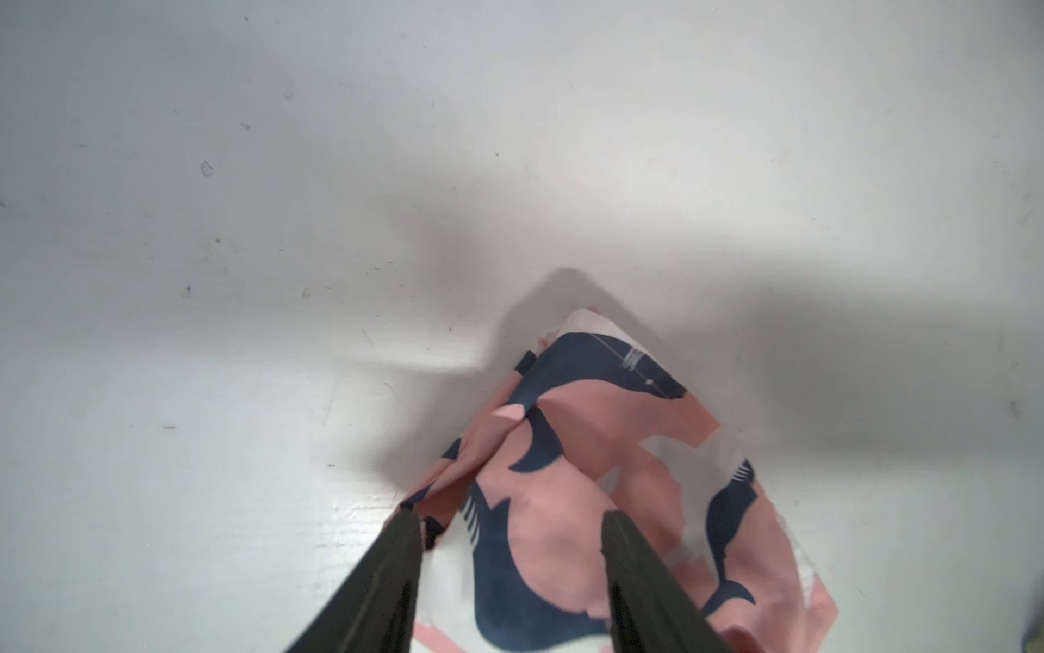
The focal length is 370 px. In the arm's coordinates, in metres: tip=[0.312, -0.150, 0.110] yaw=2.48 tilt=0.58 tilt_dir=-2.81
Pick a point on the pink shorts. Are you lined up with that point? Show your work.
Pink shorts: at (564, 480)
Spot straight below the gripper: (462, 441)
Gap right in the picture: about 0.034 m
Gap up in the picture: about -0.010 m
Picture right, in the arm's axes = (cos(yaw), sin(yaw)) = (cos(2.48), sin(2.48)) = (-0.789, 0.614)
Picture up, in the arm's axes = (-sin(yaw), cos(yaw)) = (-0.614, -0.789)
Move = gap right * picture right + gap up * picture up = 0.034 * (-0.789, 0.614) + (-0.010) * (-0.614, -0.789) = (-0.021, 0.029) m
Goal = tip + move = (0.312, -0.150) + (-0.021, 0.029) = (0.291, -0.121) m
Length of the move = sqrt((-0.021)^2 + 0.029^2) = 0.036 m
Lined up (within 0.02 m)? 0.036 >= 0.02, so no
